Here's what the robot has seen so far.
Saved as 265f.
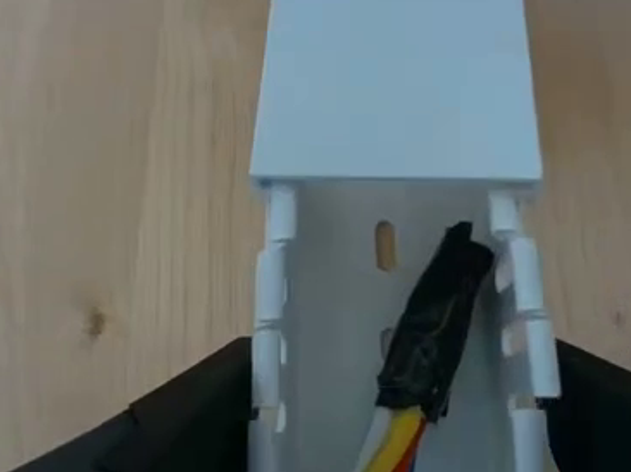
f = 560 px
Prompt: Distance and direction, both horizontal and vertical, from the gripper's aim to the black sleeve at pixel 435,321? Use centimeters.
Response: right by 0.5 centimetres, up by 0.8 centimetres

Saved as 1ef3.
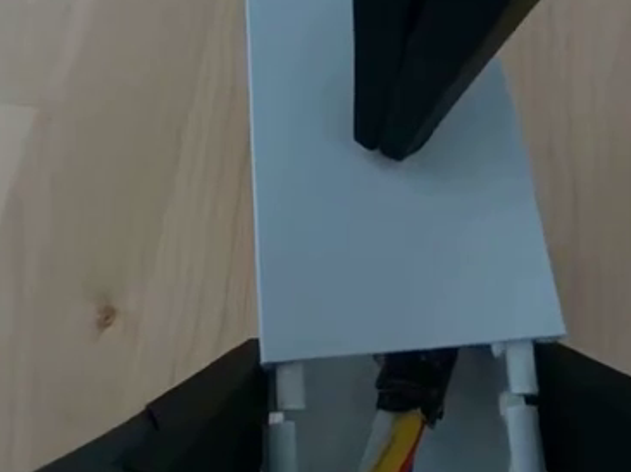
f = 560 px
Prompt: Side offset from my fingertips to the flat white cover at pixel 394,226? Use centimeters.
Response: left by 0.3 centimetres

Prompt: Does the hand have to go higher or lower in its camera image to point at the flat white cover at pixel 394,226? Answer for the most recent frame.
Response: up

